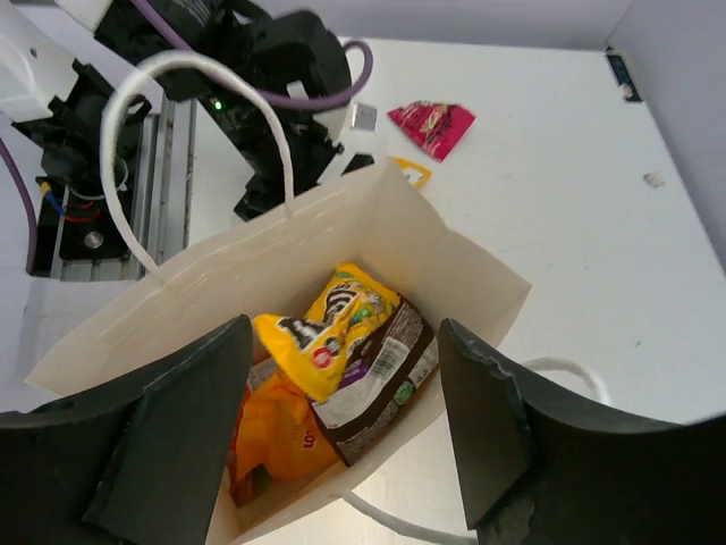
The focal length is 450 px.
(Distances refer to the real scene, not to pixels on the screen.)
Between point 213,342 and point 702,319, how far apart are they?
65.5cm

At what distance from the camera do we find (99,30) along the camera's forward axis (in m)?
0.29

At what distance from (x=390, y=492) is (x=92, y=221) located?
0.43m

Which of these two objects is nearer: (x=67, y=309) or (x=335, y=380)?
(x=335, y=380)

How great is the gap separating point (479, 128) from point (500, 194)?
0.375ft

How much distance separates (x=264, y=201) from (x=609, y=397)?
43.7 centimetres

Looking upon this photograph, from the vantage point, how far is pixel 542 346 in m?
0.52

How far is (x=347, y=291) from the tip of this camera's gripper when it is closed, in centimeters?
15.8

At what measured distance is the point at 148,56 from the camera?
11.93 inches

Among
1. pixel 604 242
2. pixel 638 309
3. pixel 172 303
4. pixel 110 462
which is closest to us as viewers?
pixel 110 462

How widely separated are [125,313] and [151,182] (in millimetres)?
373

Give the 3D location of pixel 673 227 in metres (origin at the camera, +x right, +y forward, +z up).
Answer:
(0.437, 0.620, 0.073)

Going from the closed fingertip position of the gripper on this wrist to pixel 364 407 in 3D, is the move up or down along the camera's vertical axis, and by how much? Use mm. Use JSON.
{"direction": "down", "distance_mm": 69}

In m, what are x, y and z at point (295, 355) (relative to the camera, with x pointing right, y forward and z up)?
(-0.043, 0.282, -0.049)

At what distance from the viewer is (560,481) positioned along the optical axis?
0.192 ft

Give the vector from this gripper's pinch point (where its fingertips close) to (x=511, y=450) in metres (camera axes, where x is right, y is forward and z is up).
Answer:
(0.032, -0.073, -0.013)

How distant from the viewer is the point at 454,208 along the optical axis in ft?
1.90

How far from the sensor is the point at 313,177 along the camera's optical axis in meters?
0.42

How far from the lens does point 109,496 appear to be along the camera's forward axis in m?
0.07

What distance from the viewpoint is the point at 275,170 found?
0.40 metres

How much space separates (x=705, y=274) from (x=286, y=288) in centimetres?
59.2

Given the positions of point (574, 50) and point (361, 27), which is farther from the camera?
point (574, 50)

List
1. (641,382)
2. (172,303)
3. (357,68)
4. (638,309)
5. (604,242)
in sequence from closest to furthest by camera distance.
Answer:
1. (172,303)
2. (641,382)
3. (638,309)
4. (604,242)
5. (357,68)

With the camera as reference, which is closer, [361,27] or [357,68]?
[357,68]

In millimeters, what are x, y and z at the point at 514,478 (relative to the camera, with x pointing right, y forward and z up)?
(26, 75, -34)

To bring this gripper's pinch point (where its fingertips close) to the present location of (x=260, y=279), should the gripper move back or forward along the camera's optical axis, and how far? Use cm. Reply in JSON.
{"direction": "forward", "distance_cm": 12.8}

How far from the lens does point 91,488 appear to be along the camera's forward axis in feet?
0.20
